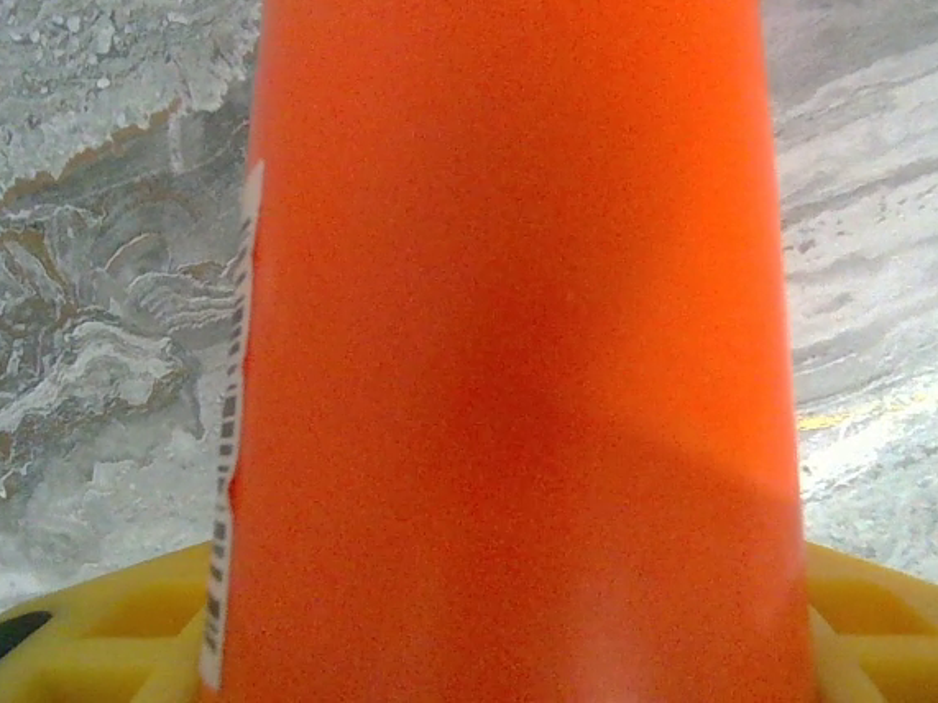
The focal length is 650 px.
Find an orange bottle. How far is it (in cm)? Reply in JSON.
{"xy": [511, 485], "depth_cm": 5.1}
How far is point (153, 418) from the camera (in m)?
0.145
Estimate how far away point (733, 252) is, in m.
0.060
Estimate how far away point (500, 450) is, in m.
0.051
